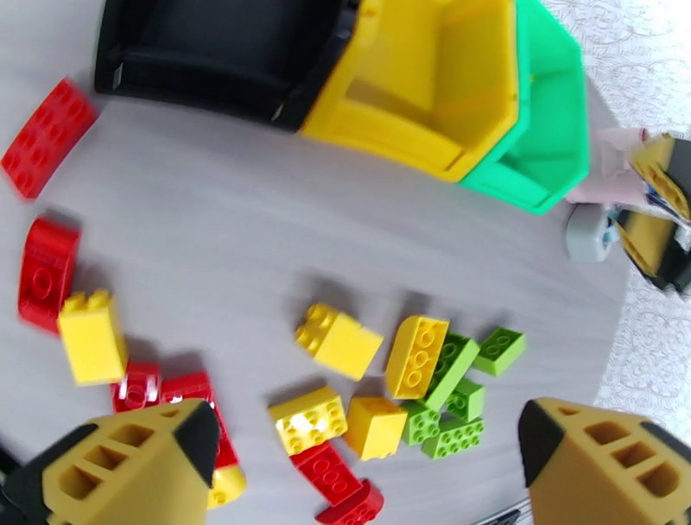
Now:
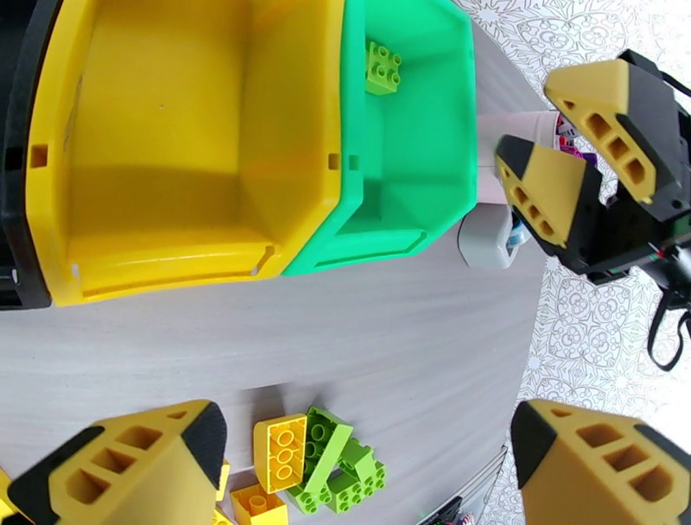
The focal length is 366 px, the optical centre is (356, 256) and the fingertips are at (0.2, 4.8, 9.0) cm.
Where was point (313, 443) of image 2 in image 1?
[442, 360]
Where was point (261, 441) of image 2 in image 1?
[405, 337]
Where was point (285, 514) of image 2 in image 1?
[403, 423]
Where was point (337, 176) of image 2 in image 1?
[516, 105]
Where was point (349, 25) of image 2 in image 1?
[518, 26]
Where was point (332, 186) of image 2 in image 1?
[511, 111]
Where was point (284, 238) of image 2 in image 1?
[474, 144]
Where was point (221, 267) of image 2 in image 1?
[427, 154]
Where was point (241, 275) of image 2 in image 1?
[437, 168]
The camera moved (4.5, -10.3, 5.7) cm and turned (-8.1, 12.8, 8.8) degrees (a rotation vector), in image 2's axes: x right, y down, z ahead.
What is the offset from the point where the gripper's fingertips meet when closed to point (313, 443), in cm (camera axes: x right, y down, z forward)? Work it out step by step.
Match in image 1: (442, 360)
Lens distortion: too large to triangulate
Depth by eye ≈ 23.6 cm
Right of the camera ≈ -3.1 cm
Down from the camera ≈ 13.6 cm
From the fingertips = (right, down, depth) - fingertips = (-3.1, 13.6, 23.6) - (0.2, 4.8, 9.0) = (-3.3, 8.8, 14.6) cm
Between the fingers? no
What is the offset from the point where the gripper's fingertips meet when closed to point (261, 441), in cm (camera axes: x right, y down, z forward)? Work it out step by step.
Match in image 1: (405, 337)
Lens distortion: too large to triangulate
Depth by eye ≈ 21.0 cm
Right of the camera ≈ -6.3 cm
Down from the camera ≈ 12.2 cm
From the fingertips = (right, down, depth) - fingertips = (-6.3, 12.2, 21.0) - (0.2, 4.8, 9.0) = (-6.5, 7.4, 12.0) cm
Between the fingers? no
